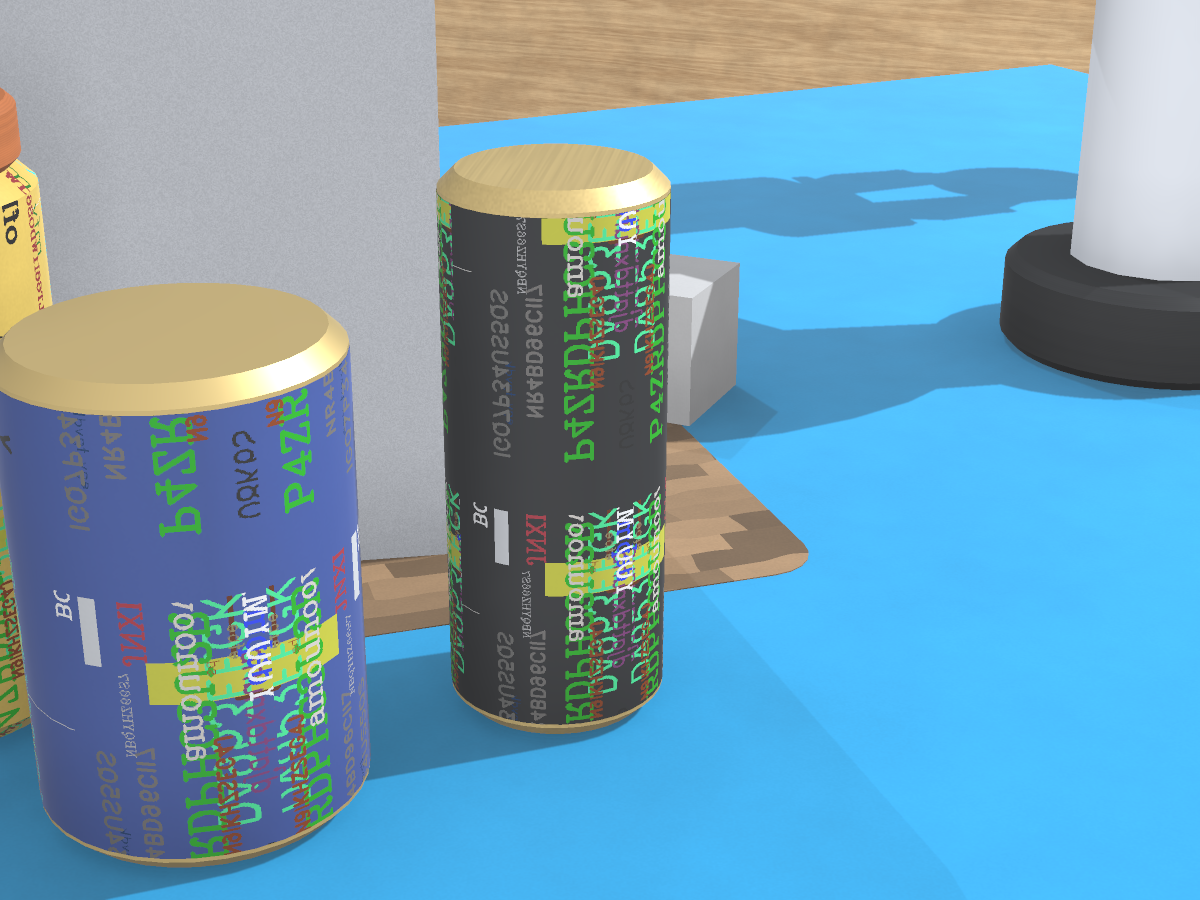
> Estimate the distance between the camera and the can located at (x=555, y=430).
412 millimetres.
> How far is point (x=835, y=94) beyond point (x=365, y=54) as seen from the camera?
682 millimetres.
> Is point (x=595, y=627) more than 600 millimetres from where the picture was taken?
No.
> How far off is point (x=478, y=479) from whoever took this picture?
423 millimetres.
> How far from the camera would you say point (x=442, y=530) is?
535 millimetres.
